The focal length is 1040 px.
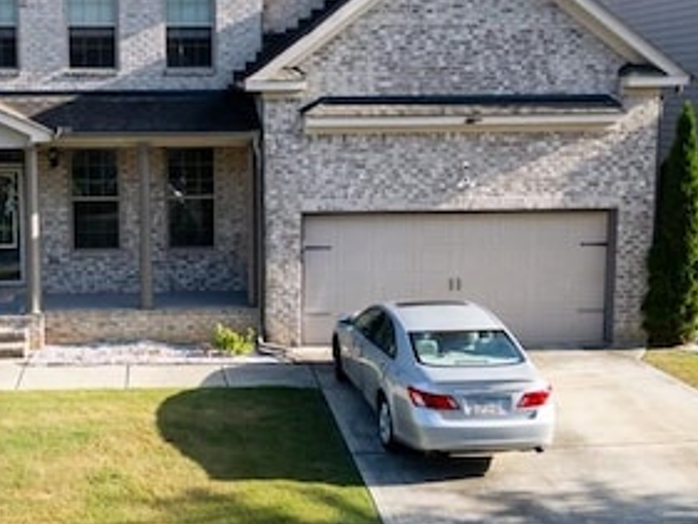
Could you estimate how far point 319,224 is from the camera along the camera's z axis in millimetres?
16752

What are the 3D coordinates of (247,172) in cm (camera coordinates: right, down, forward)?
(-184, -161, 1863)

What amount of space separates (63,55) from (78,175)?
7.03 ft

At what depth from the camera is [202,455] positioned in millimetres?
11983

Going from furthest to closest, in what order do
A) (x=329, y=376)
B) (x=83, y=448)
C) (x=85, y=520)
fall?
(x=329, y=376), (x=83, y=448), (x=85, y=520)

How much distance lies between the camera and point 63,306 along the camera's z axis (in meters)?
17.3

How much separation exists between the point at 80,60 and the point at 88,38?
417 mm

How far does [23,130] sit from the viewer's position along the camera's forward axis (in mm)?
15860

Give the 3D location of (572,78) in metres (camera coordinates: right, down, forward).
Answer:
(3.53, -2.95, 17.22)

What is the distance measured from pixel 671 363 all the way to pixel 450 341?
18.9 ft

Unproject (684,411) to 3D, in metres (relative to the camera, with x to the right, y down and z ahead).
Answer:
(4.22, 1.89, 14.06)

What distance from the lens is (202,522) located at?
1017 centimetres

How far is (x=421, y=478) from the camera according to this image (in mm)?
11545

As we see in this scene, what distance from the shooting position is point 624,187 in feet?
57.3

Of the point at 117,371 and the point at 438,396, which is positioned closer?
the point at 438,396

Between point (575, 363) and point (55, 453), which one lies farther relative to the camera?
point (575, 363)

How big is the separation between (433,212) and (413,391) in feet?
20.1

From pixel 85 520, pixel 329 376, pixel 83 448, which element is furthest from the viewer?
pixel 329 376

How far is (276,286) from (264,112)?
2.77 m

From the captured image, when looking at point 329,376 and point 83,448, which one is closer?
point 83,448

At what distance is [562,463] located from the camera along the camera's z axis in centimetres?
1212

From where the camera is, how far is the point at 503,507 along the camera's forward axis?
35.6ft

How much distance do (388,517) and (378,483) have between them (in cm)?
92
